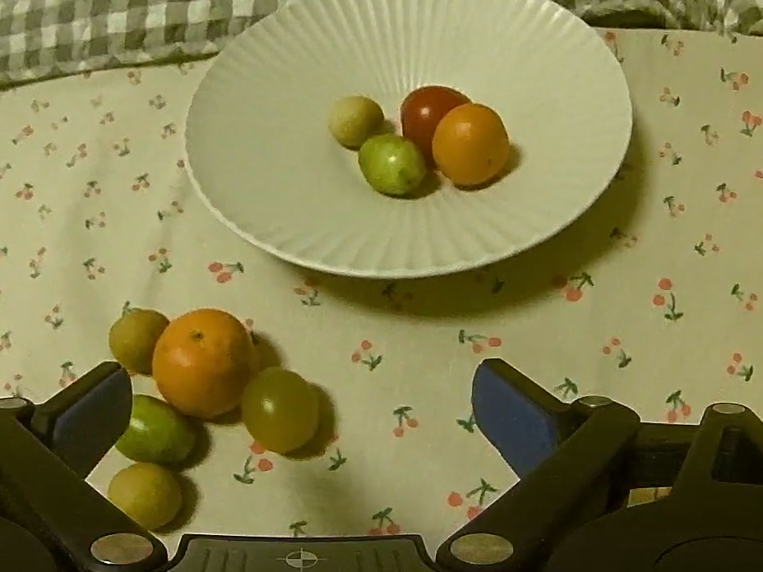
Does the part of the cloth @ (756, 260) fall inside the left half of the frame?

no

Would you be wrong to say the cloth @ (756, 260) is in neither the centre nor the left of the picture?

no

